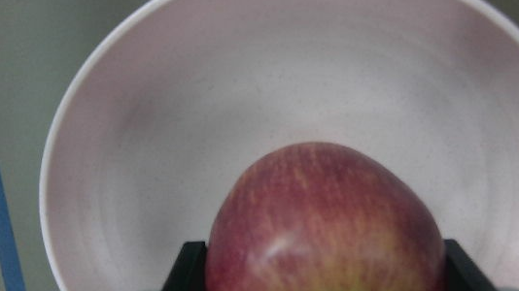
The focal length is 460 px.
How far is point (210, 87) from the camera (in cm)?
16.5
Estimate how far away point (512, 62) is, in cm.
14.1
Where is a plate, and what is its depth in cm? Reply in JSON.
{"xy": [367, 54], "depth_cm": 15.7}
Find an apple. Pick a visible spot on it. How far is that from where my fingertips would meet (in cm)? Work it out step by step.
Where the fingertips would meet: pixel (318, 260), depth ≈ 15.9 cm
Apple: pixel (324, 271), depth ≈ 10.7 cm
Ahead = object depth - fingertip depth = 10.7 - 15.9 = -5.2 cm
Right of the fingertips ≈ -0.2 cm
Down from the fingertips ≈ -1.0 cm
Distance = √(ahead² + right² + down²) = √((-5.2)² + (-0.2)² + (-1.0)²) = 5.3 cm
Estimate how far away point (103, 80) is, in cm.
15.0
